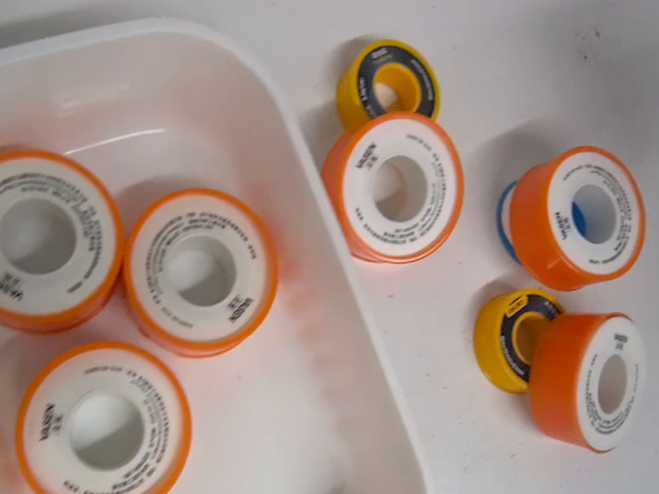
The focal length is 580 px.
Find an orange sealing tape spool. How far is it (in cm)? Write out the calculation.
Position in the image: (33, 226)
Edges: (33, 152), (33, 332)
Span in pixels = 332 − 152 = 180 px
Real span ≈ 7.1 cm
Depth = focal length × real span ÷ span in pixels = 580 × 7.1 ÷ 180 = 22.9 cm
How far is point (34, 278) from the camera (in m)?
0.241
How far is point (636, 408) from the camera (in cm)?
33.0
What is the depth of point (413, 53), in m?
0.322
